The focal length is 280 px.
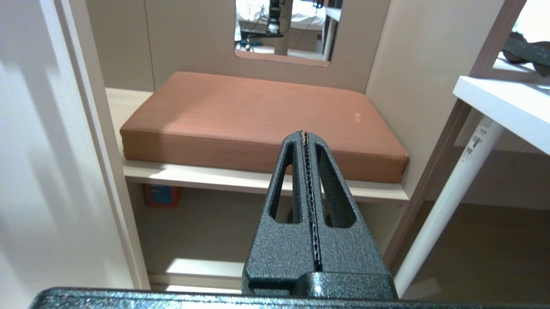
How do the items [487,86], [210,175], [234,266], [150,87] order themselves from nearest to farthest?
[487,86] → [210,175] → [234,266] → [150,87]

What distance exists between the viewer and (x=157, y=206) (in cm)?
101.7

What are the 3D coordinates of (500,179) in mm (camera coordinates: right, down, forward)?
(1071, 122, 1312)

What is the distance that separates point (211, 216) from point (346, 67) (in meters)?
0.733

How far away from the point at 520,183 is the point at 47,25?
1.802 meters

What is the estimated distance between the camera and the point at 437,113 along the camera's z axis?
589 millimetres

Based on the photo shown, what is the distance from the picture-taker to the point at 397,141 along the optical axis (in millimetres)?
716

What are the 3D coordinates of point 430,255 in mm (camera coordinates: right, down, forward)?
(591, 393, 1058)

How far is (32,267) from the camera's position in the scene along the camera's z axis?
0.627m

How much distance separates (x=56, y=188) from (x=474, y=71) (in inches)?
31.80

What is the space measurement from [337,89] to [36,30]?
854mm

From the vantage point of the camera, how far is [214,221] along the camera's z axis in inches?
38.99

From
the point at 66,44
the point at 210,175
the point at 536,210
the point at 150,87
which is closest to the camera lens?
the point at 66,44

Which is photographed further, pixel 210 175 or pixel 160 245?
pixel 160 245

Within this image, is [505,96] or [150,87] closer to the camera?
[505,96]

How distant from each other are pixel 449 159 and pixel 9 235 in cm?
95.3

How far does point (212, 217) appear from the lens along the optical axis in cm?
100.5

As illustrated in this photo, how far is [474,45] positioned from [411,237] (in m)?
0.486

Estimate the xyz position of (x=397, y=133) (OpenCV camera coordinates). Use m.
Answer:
(0.329, -0.056, 0.753)

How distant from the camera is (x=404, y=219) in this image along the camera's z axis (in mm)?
699

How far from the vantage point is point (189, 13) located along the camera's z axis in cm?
89.5

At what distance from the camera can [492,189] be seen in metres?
1.347

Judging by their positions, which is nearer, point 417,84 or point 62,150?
point 62,150
